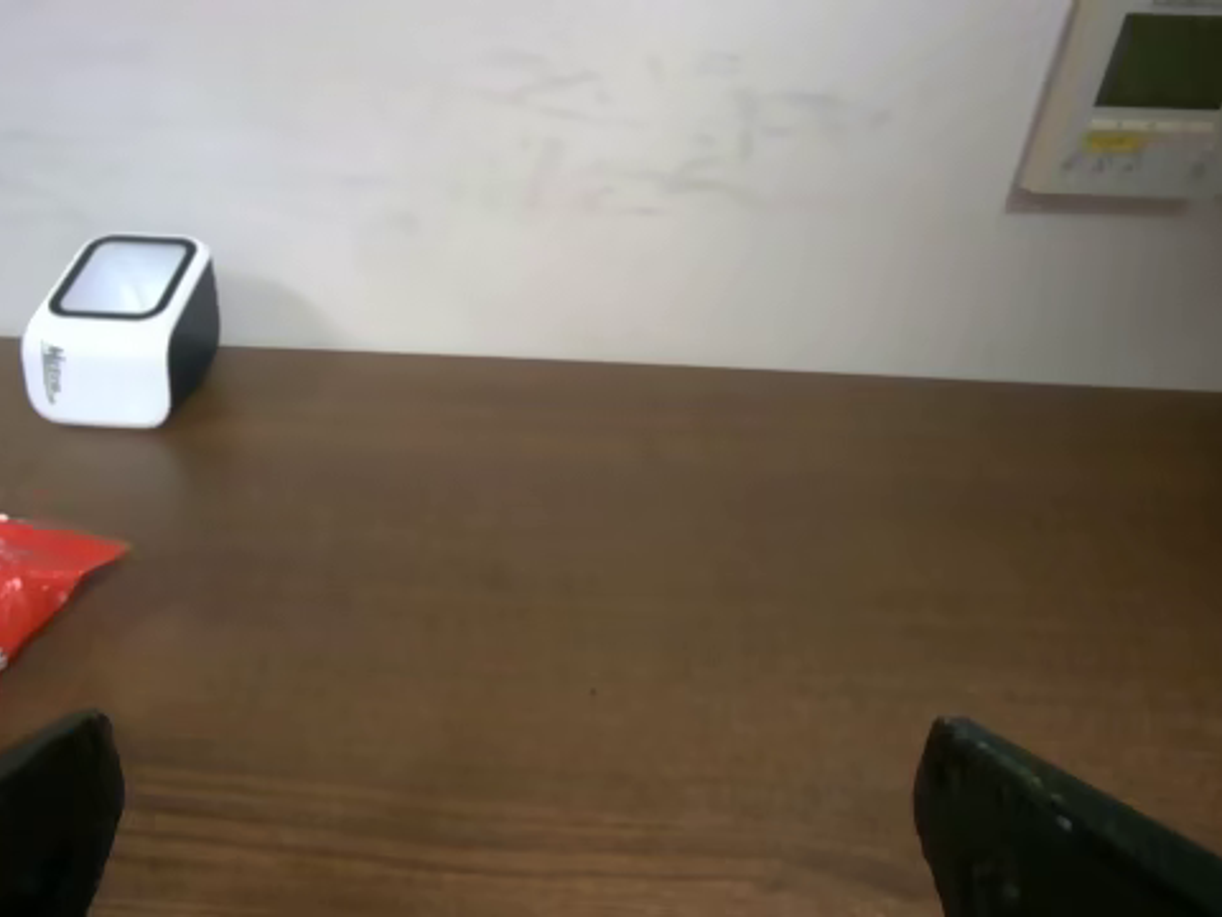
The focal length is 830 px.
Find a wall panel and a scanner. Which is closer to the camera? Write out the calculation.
Wall panel: pixel (1179, 90), depth ≈ 54.5 cm
Scanner: pixel (120, 332), depth ≈ 48.9 cm
Compare the depths: 48.9 < 54.5
Answer: scanner
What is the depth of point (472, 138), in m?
0.562
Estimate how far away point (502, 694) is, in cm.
33.2
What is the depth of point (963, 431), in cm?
55.4
